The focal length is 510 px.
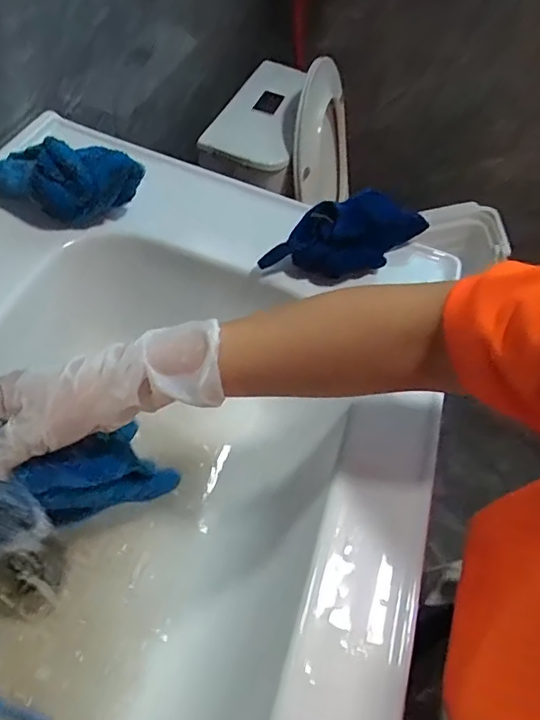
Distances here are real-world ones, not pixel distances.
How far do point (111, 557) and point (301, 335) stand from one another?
277 mm

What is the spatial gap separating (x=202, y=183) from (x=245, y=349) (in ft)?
0.951

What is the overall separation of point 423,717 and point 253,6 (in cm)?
119.7

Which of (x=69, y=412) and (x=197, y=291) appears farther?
(x=197, y=291)

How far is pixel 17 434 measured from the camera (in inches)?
11.67

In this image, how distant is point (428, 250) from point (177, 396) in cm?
33.6

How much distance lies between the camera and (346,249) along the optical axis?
1.575 ft

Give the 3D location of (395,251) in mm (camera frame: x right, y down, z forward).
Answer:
(130, -113, 528)

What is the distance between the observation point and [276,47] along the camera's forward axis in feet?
3.678

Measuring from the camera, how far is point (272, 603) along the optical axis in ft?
1.406

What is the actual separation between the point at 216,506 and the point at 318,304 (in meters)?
0.242

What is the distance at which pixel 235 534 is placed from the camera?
0.460 metres

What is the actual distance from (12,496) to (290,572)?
0.786ft

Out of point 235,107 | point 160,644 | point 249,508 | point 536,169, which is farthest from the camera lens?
point 536,169

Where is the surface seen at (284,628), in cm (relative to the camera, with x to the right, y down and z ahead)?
(1.1, 21.5, 41.9)

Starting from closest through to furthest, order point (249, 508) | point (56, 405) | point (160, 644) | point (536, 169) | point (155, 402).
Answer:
point (56, 405)
point (155, 402)
point (160, 644)
point (249, 508)
point (536, 169)

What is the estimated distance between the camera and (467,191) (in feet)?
5.213

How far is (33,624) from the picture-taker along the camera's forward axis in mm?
416

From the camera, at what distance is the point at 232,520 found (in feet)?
1.533

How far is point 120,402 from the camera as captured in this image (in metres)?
0.308

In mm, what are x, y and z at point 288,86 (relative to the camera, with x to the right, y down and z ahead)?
(38, -550, 995)

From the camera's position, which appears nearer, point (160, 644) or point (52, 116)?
point (160, 644)

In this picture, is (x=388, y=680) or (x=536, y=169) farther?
(x=536, y=169)
